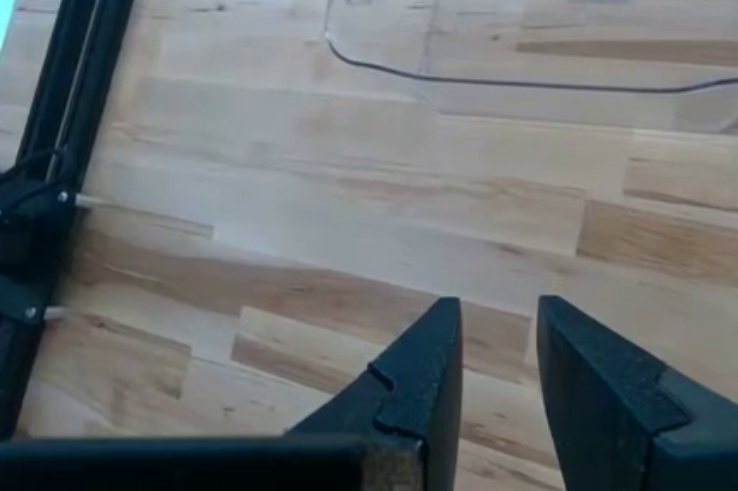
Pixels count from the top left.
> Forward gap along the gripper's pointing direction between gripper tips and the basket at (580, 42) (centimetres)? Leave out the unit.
30.5
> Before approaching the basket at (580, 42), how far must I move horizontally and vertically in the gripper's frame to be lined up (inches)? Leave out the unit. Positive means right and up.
[3.0, 1.5]
